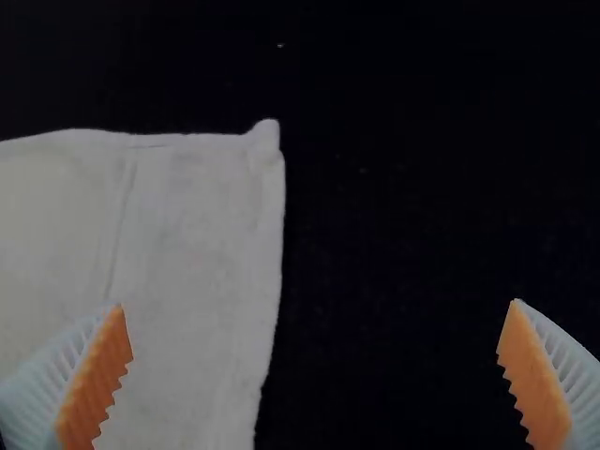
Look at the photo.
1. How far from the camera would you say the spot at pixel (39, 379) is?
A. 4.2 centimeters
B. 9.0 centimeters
B. 9.0 centimeters
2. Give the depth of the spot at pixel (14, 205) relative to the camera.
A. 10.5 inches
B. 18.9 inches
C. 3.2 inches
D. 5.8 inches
A. 10.5 inches
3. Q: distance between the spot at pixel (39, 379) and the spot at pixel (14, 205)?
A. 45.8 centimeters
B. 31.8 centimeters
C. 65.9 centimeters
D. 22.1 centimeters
D. 22.1 centimeters
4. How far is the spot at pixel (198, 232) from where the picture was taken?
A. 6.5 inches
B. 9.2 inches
B. 9.2 inches
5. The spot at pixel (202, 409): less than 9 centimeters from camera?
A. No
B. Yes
A. No
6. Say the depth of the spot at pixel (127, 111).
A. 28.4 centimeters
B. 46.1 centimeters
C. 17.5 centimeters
A. 28.4 centimeters
